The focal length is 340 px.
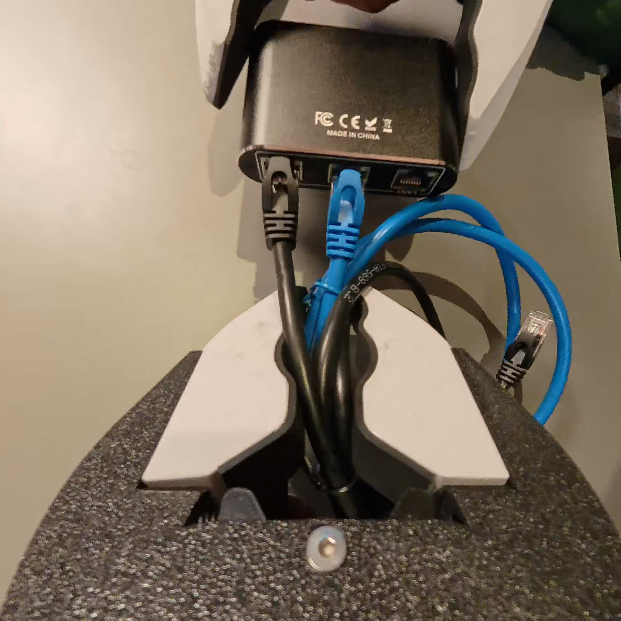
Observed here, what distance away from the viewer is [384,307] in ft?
0.362

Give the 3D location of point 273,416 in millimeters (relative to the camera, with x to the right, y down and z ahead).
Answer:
(-8, 23, 75)

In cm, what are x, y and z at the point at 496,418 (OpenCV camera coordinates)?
(4.1, 2.4, 7.1)

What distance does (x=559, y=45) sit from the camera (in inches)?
10.66

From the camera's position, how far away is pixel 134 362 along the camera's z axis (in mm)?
147

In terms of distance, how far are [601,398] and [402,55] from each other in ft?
0.738

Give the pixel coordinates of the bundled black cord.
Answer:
(324, 385)

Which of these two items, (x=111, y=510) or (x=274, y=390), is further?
(x=274, y=390)

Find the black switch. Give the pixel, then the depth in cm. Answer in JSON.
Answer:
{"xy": [349, 95], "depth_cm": 11.6}

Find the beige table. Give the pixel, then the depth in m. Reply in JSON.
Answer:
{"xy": [55, 218], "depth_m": 0.153}

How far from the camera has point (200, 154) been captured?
0.176 metres

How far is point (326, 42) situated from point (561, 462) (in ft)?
0.463

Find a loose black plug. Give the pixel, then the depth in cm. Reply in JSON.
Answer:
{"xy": [525, 341], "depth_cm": 16.4}

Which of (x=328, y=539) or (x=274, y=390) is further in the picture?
(x=274, y=390)

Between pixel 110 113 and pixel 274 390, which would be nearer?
pixel 274 390

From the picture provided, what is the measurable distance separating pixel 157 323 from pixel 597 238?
28.9 centimetres

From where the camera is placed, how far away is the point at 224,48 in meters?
0.118

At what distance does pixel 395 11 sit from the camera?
9.15 inches

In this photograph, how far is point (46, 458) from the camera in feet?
0.436

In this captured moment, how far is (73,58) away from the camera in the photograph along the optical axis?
0.561 feet

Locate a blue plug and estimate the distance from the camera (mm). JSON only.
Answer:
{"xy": [343, 214], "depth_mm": 116}
